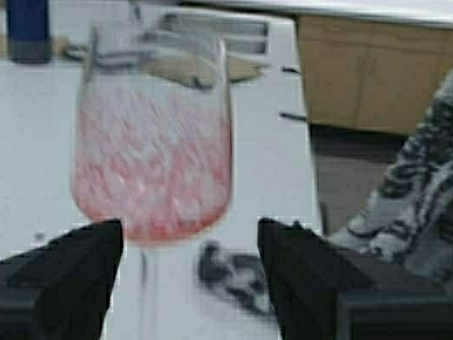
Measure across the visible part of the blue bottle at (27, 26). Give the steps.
Real size ≈ 8.0 cm
Opposite edges: (8, 27), (49, 25)
Apparent size = √((49 - 8)² + (27 - 25)²) = 41 px
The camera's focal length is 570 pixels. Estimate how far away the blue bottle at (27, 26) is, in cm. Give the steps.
Distance from the camera = focal length × real size / apparent size = 570 × 8.0 / 41 = 111.2 cm
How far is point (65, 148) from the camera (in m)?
0.724
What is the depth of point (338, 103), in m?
3.386
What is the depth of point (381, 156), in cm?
327.6
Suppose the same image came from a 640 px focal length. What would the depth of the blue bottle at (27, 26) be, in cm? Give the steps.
Distance from the camera = focal length × real size / apparent size = 640 × 8.0 / 41 = 124.9 cm
